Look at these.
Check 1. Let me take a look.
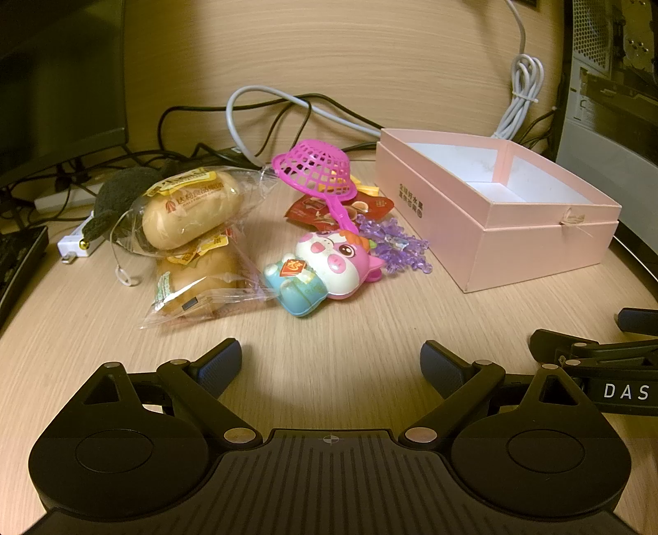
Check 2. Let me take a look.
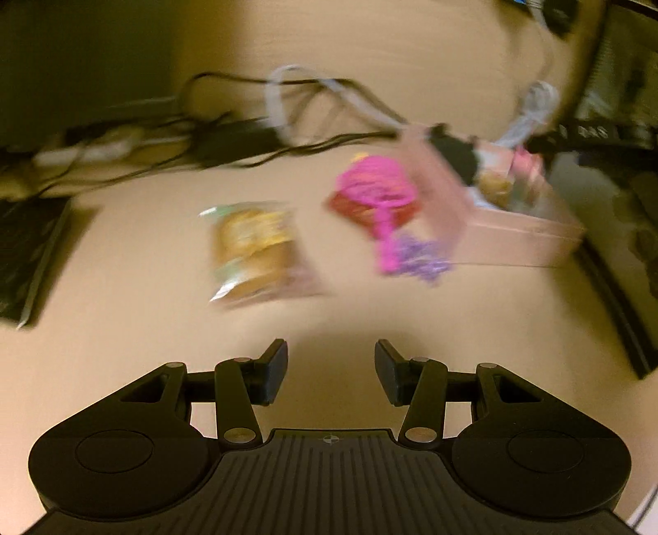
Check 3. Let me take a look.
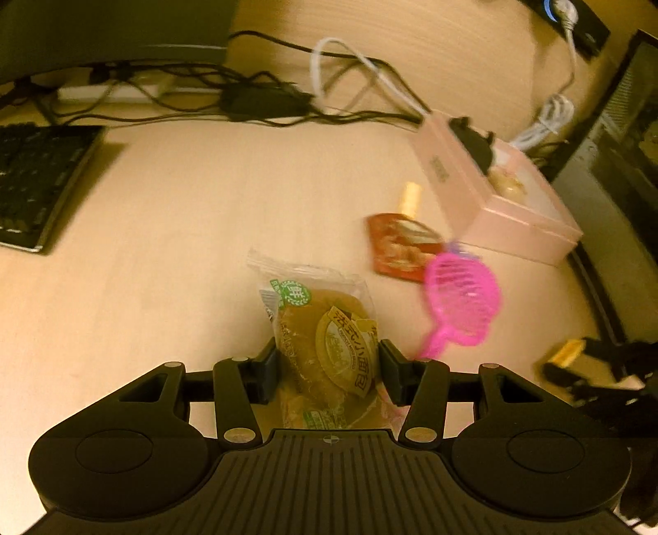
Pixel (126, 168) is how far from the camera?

8.8 in

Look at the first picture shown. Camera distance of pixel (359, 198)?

10.3 in

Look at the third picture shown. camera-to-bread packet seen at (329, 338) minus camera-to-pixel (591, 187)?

-8.3 in

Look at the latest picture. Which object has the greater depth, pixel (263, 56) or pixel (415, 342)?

Pixel (263, 56)

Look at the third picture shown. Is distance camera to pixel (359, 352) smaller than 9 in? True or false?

True

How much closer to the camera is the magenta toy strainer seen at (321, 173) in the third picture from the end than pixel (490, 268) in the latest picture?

1.9 in

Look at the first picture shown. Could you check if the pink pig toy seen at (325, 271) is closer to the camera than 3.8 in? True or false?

False

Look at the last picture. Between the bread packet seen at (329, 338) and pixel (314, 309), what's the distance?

0.6 in

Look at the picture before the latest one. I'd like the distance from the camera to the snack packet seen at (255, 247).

8.0 in

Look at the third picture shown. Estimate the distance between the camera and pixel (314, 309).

5.4 in

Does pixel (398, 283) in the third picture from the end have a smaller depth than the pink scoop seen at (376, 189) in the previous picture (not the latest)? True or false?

True

